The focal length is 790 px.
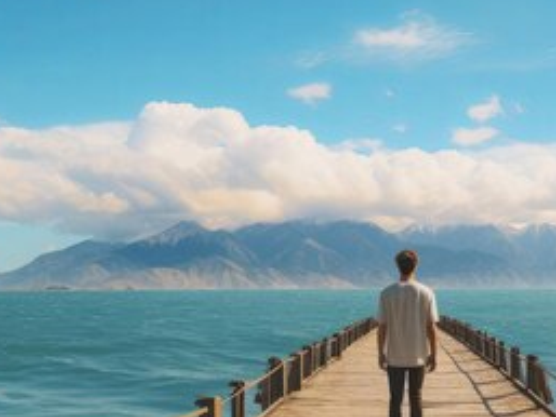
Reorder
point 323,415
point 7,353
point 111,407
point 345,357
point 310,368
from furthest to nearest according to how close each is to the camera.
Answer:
point 7,353, point 111,407, point 345,357, point 310,368, point 323,415

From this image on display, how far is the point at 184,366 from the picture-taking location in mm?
57328

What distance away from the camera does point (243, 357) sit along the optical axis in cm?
6424

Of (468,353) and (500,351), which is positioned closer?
(500,351)

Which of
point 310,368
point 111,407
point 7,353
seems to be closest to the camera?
point 310,368

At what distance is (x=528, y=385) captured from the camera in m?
15.8

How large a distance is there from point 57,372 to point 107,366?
4188 millimetres

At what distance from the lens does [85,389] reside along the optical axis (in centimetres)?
4589

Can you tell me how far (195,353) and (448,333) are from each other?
3568 centimetres

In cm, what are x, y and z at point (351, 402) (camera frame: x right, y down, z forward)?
(146, 386, 1538)

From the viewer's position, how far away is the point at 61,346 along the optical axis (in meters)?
76.9

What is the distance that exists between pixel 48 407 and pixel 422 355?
3421cm

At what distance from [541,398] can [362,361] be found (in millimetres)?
9517

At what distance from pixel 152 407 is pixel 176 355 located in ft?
90.2

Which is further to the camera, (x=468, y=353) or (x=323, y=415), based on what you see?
(x=468, y=353)

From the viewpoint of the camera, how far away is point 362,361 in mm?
23945

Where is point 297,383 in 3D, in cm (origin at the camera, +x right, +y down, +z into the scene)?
(45, 382, 1712)

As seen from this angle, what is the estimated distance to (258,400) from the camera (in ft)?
50.0

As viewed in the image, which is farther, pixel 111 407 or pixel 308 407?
pixel 111 407

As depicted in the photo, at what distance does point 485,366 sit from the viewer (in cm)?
2213

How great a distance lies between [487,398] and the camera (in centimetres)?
1556

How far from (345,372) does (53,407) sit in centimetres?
2309

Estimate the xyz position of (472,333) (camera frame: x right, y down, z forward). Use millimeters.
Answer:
(6994, 4544, 27558)
